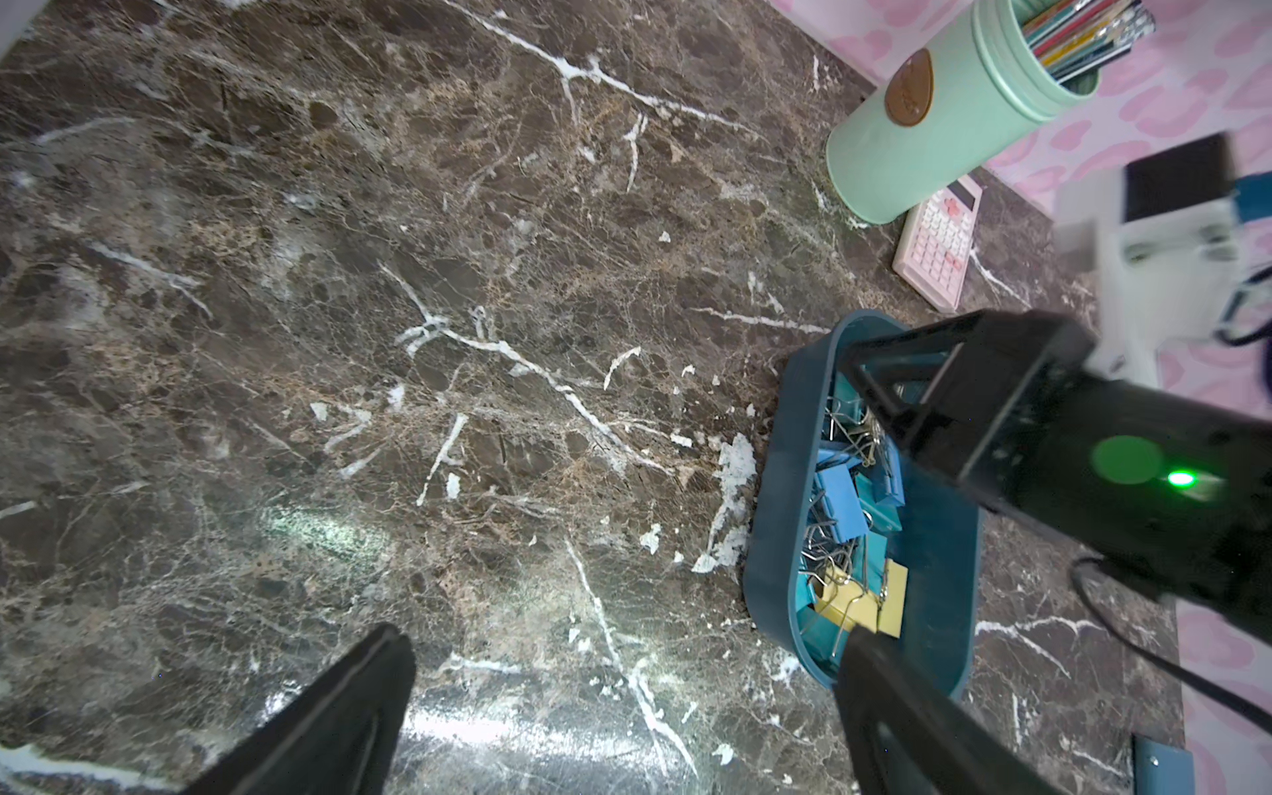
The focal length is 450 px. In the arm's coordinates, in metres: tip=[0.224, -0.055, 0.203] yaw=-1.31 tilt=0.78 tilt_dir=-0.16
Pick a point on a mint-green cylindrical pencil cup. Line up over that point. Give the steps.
Mint-green cylindrical pencil cup: pixel (974, 92)
Where the gripper would land: (501, 556)
Error right in the image ≈ 0.301 m
Error up in the image ≈ 0.301 m
Image right, in the arm's axes = (cos(yaw), sin(yaw)) = (cos(-1.31), sin(-1.31)) = (0.258, -0.966)
Image up, in the arm's axes = (-sin(yaw), cos(yaw)) = (0.966, 0.258)
Move = error right · image right + error up · image up = 0.301 · (0.258, -0.966) + 0.301 · (0.966, 0.258) = (0.368, -0.213) m
Goal = tip + move = (0.224, -0.055) + (0.368, -0.213) = (0.592, -0.268) m
Length of the move = √(0.368² + (-0.213)²) = 0.425 m
Lined up already (within 0.02 m)? 0.425 ≥ 0.02, so no
